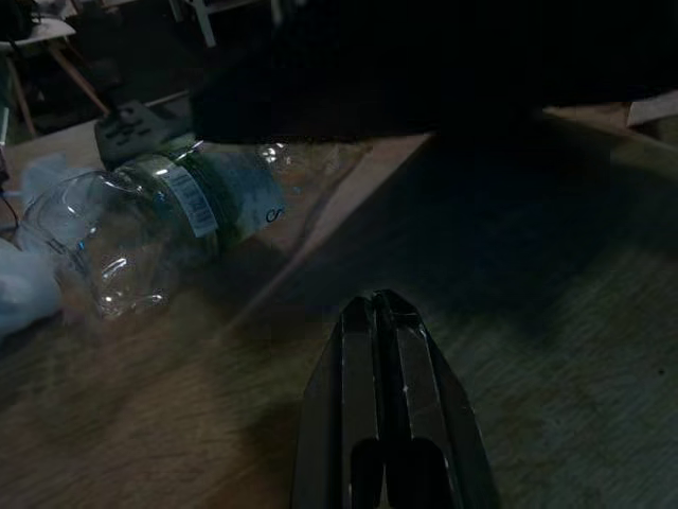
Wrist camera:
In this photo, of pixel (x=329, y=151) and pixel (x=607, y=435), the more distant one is pixel (x=329, y=151).
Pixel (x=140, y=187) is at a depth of 18.0 centimetres.
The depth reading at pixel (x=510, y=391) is 14.7 centimetres.
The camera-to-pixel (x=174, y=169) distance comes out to 18.6 centimetres.
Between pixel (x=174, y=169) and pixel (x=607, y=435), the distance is 18.7 centimetres.
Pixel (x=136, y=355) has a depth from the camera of 17.4 centimetres.
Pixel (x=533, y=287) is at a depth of 17.9 centimetres.
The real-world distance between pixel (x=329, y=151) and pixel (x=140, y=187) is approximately 12.5 centimetres.
